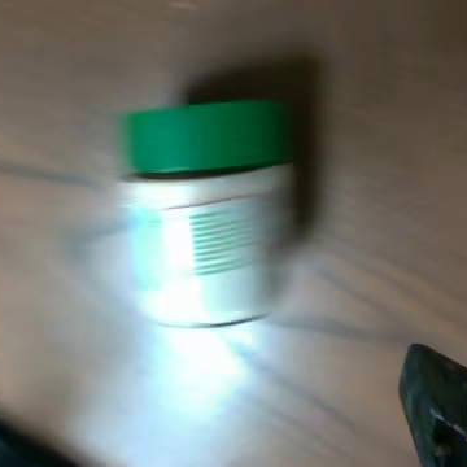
Up or down in the image to point at the jar? Tell me briefly. Answer: In the picture, up.
Advance the TCP 10 cm along its approach direction: would it remain short of the jar? Answer: nope
